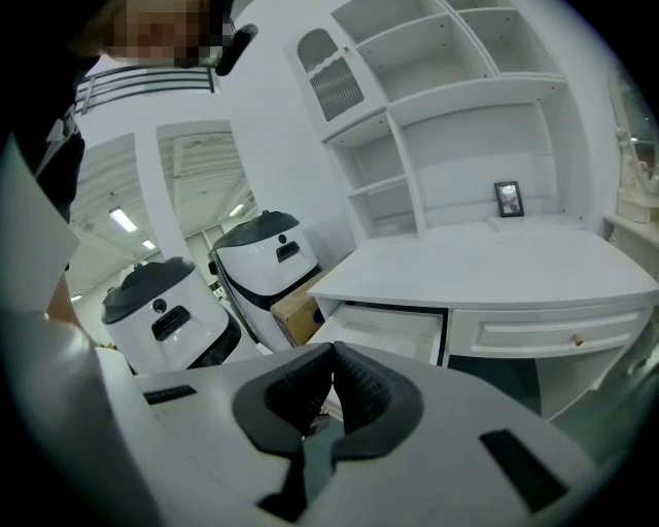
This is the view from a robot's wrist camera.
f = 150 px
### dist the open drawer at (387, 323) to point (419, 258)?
23.8 centimeters.

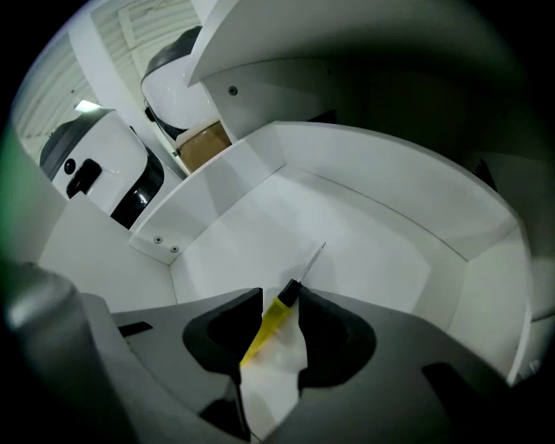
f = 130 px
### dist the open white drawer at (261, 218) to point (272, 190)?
5.8 centimeters.

